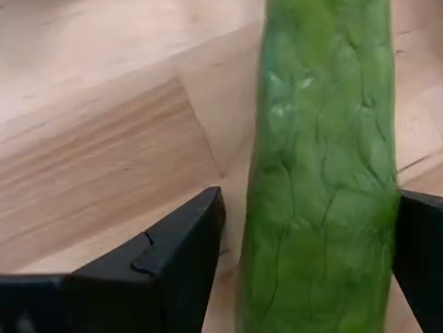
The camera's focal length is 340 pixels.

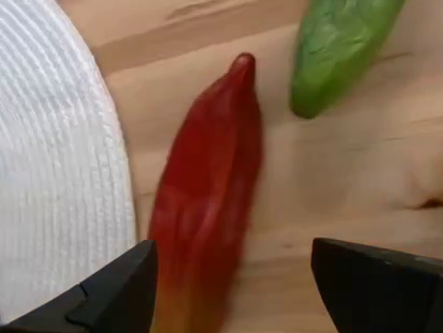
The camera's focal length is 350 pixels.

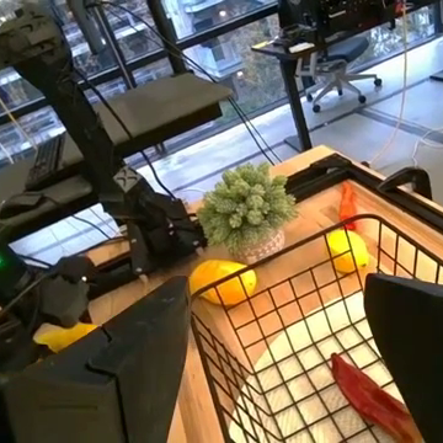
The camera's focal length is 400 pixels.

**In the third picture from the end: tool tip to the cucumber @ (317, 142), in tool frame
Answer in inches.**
0.1 in right; 1.1 in up; 0.8 in back

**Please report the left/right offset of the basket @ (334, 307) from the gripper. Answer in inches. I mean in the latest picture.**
4.1 in right

